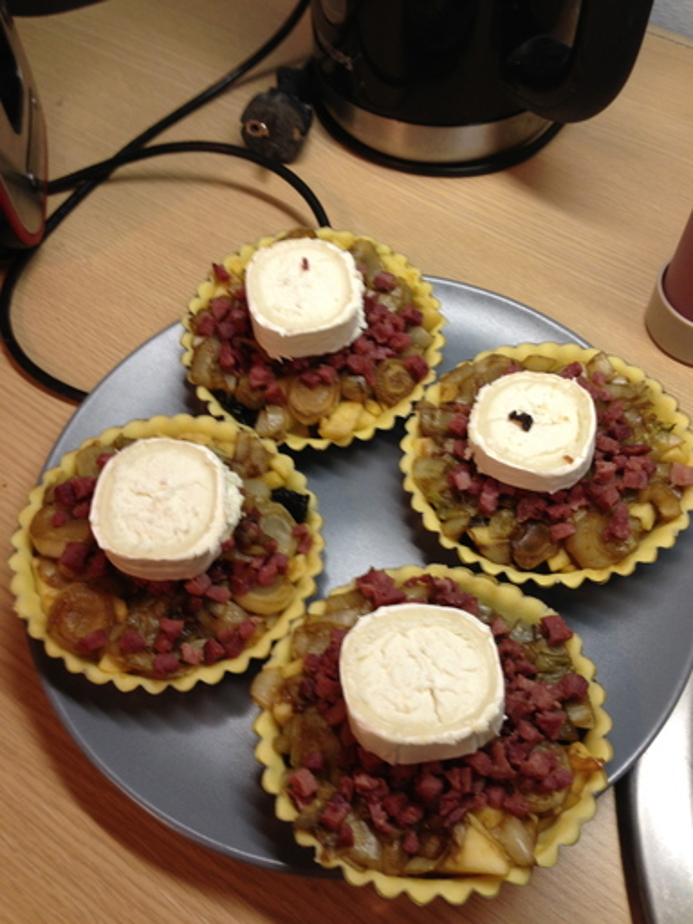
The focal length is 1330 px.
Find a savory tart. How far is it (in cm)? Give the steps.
Location: (439, 789)
Opposite edges: (255, 699), (601, 767)
Span in the image = √((601 − 255)² + (767 − 699)²) = 353 px
Actual span ≈ 11.2 cm
Depth = focal length × actual span ÷ span in the image = 1330 × 11.2 ÷ 353 = 42.2 cm
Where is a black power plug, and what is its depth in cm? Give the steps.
Location: (278, 118)
Opposite edges: (264, 156), (296, 69)
Span in the image = √((296 − 264)² + (156 − 69)²) = 93 px
Actual span ≈ 4.2 cm
Depth = focal length × actual span ÷ span in the image = 1330 × 4.2 ÷ 93 = 60.1 cm
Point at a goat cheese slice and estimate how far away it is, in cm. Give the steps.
Location: (421, 683)
Opposite edges: (343, 641), (500, 724)
Span in the image = √((500 − 343)² + (724 − 641)²) = 178 px
Actual span ≈ 5.6 cm
Depth = focal length × actual span ÷ span in the image = 1330 × 5.6 ÷ 178 = 41.8 cm
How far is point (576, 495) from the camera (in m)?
0.477
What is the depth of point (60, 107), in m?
0.639
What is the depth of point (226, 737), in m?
0.456
